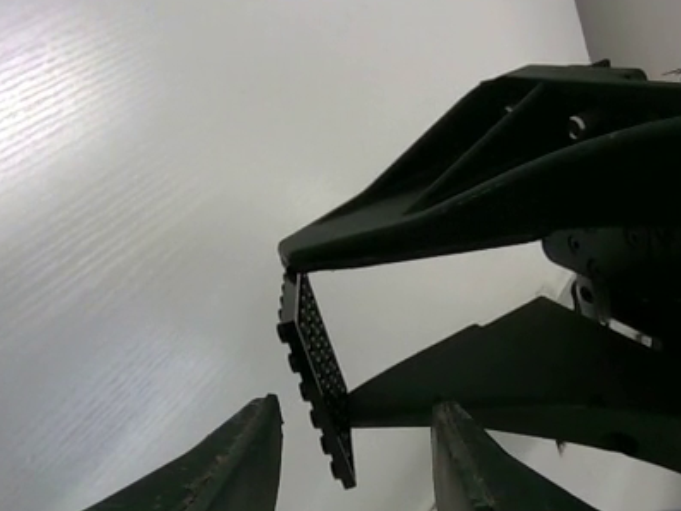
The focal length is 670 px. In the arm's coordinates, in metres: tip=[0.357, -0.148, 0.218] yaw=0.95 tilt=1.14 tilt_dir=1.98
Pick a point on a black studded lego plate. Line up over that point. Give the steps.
Black studded lego plate: at (326, 391)
Spot straight below the gripper: (6, 387)
Error right in the picture: about 0.014 m
Error up in the picture: about 0.004 m
Picture right, in the arm's axes = (cos(yaw), sin(yaw)) = (cos(0.95), sin(0.95)) = (0.582, 0.813)
Picture up, in the arm's axes = (-sin(yaw), cos(yaw)) = (-0.813, 0.582)
Move = error right * picture right + error up * picture up = 0.014 * (0.582, 0.813) + 0.004 * (-0.813, 0.582) = (0.005, 0.014) m
Goal = tip + move = (0.357, -0.148) + (0.005, 0.014) = (0.362, -0.134) m
Distance to move = sqrt(0.005^2 + 0.014^2) = 0.015 m
Lined up already (within 0.02 m)? 0.015 < 0.02, so yes
